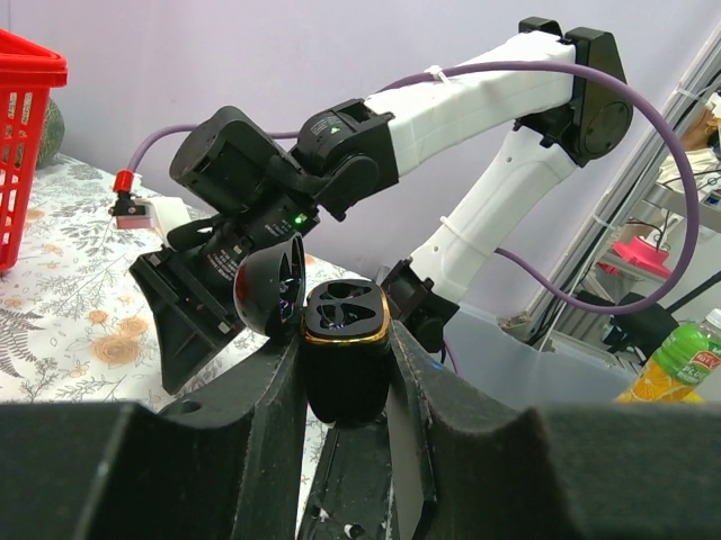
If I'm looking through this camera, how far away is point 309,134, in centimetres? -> Looking through the camera, point 309,134 is about 36.6 cm away.
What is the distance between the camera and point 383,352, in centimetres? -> In camera coordinates, point 383,352 has a depth of 11.6 cm.
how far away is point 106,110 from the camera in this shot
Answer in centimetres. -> The estimated depth of point 106,110 from the camera is 77.8 cm.
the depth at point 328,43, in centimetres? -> In camera coordinates, point 328,43 has a depth of 67.8 cm.
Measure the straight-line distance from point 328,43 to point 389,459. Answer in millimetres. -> The distance separating point 328,43 and point 389,459 is roughly 597 mm.
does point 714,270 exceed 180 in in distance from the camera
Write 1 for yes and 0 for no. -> 0
